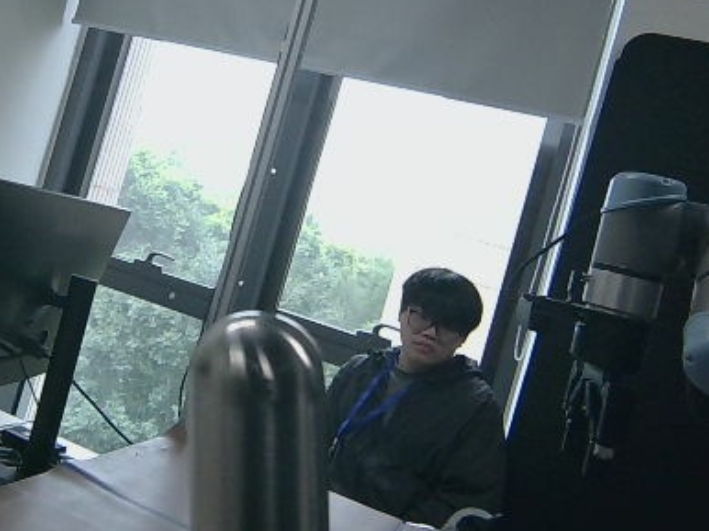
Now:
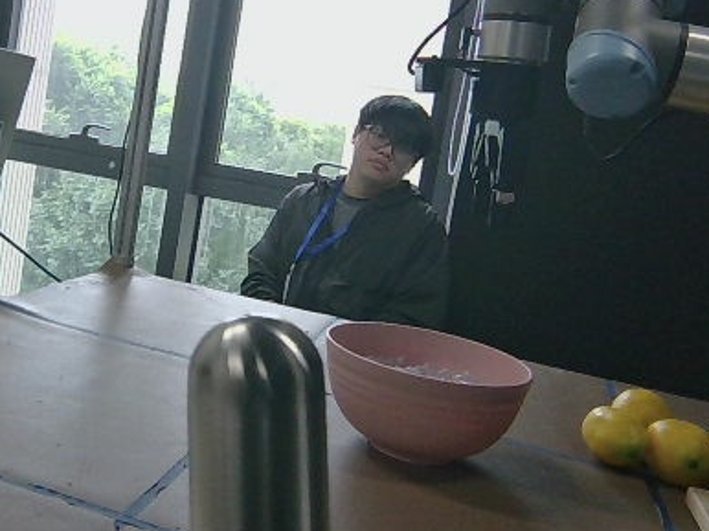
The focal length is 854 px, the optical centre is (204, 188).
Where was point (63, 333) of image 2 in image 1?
[137, 515]
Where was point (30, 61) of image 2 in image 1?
[127, 216]
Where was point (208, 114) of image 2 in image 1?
[274, 260]
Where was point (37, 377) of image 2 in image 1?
out of view
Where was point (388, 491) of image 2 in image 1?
out of view
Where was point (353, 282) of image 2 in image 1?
[407, 461]
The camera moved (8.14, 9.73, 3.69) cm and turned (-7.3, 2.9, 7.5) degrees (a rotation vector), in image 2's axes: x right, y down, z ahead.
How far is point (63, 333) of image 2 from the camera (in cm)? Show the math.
Same point in image 1: (137, 515)
Lens distortion: small
With the camera's turn undone = (137, 515) rotated by (7.3, -2.9, -7.5) degrees = (132, 405)
Shift in y = 405 - 333 = 72 px
Pixels from centre = 405 - 188 = 217 px
Depth = (focal length * move down - pixels from centre * move ahead) / shift = (854 * 9.73 - 217 * 3.69) / 72 = (8309.42 - 800.73) / 72 = 7508.69 / 72 = 104.3 cm
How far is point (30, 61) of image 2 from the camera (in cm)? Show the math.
Same point in image 1: (127, 216)
Lens distortion: small
With the camera's turn undone = (127, 216) rotated by (7.3, -2.9, -7.5) degrees = (80, 120)
Shift in y = 120 - 61 = 59 px
Pixels from centre = 120 - 188 = -68 px
Depth = (focal length * move down - pixels from centre * move ahead) / shift = (854 * 9.73 - (-68) * 3.69) / 59 = (8309.42 - (-250.92)) / 59 = 8560.34 / 59 = 145.1 cm
